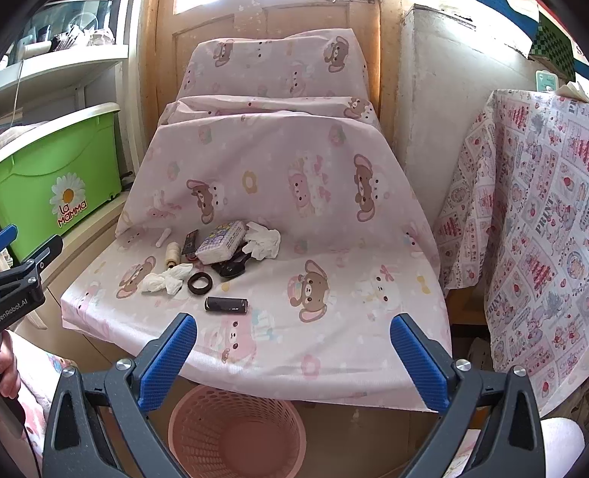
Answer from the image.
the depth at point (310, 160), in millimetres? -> 312 mm.
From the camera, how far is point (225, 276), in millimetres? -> Roughly 294 mm.
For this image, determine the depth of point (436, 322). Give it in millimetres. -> Maybe 228 mm.
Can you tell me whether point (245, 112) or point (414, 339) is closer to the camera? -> Point (414, 339), it seems.
